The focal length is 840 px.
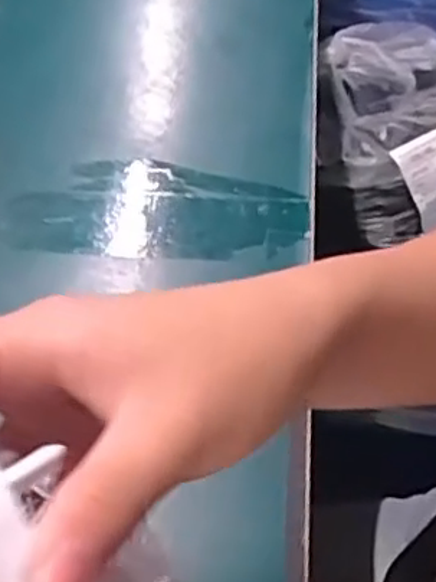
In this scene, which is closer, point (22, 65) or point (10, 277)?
point (10, 277)

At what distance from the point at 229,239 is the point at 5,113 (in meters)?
0.171

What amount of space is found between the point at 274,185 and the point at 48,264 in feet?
0.445

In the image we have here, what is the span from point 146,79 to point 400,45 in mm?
224

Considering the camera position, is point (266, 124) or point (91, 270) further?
point (266, 124)

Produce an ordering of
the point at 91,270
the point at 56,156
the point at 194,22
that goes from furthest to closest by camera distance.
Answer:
the point at 194,22 > the point at 56,156 > the point at 91,270

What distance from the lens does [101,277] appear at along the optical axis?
45.1 centimetres

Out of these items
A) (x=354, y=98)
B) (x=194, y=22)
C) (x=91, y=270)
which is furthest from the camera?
(x=354, y=98)

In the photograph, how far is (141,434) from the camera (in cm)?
20.2

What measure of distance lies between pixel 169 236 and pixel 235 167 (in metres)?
0.062

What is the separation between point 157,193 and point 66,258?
6.5 cm

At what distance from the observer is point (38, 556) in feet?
0.575

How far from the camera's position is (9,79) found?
0.533 meters

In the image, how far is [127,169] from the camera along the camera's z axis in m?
0.494

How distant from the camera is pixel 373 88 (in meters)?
0.610

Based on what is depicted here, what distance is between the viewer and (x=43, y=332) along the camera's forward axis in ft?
0.706

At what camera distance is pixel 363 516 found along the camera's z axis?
608 millimetres

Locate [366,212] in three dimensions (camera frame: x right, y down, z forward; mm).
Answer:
(109, -58, 627)

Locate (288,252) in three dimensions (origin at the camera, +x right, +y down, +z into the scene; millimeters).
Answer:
(38, -21, 455)

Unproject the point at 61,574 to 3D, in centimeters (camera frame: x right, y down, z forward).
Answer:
(-3.3, 5.9, 17.5)

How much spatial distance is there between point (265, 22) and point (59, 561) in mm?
458

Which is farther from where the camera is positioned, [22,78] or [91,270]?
[22,78]

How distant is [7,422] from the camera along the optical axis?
0.240m
